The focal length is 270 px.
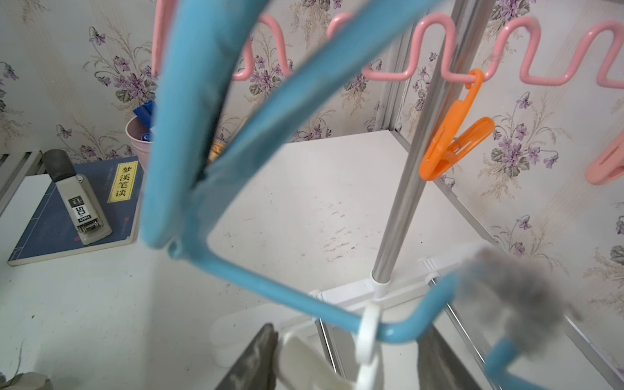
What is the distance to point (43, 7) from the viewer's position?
1.450ft

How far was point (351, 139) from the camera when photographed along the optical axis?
0.647m

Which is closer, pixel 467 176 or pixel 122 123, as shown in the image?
pixel 467 176

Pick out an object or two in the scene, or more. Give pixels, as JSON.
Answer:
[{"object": "blue hanger", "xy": [185, 107]}]

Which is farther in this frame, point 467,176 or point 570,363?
point 467,176

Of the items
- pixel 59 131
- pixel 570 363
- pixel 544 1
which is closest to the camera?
pixel 570 363

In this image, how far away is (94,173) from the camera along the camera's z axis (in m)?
0.510

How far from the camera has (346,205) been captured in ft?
1.629

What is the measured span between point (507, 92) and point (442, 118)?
342 millimetres

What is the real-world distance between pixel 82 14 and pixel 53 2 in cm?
3.2

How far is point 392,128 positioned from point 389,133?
0.061 m

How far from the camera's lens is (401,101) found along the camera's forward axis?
0.675m

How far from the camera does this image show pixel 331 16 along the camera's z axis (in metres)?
0.548

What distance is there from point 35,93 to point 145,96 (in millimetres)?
153

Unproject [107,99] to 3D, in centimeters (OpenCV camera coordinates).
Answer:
(-36.9, -16.5, 54.2)

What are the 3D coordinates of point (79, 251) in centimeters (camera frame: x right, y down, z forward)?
(-30.7, 6.9, 41.1)

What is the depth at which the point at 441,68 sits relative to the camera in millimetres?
172

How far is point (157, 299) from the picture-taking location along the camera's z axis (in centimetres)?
37.1
